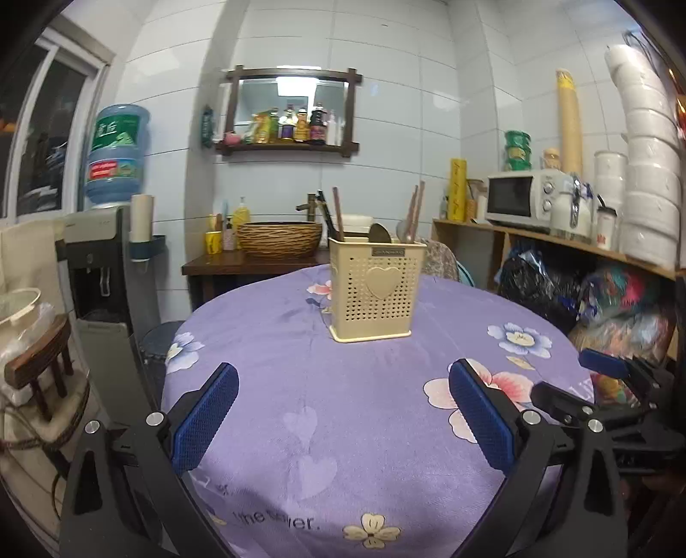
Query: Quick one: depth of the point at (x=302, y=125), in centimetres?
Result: 115.8
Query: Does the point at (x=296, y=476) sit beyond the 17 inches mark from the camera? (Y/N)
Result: N
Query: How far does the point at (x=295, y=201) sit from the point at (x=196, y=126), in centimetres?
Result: 66.8
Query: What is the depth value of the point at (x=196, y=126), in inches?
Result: 33.2
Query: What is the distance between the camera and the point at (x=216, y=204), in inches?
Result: 49.6
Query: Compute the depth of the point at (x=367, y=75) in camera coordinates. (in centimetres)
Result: 119.1
